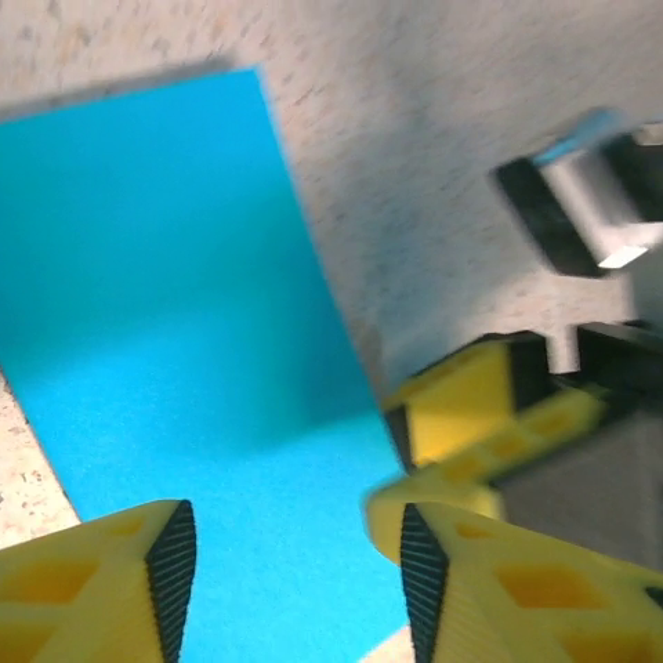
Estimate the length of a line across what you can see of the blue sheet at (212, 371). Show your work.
Real span ≈ 10.6 cm
Endpoints: (38, 435), (342, 325)
Span in the image = √((342 − 38)² + (435 − 325)²) = 323 px
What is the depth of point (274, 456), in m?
0.180
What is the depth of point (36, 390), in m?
0.137
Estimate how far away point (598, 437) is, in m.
0.112
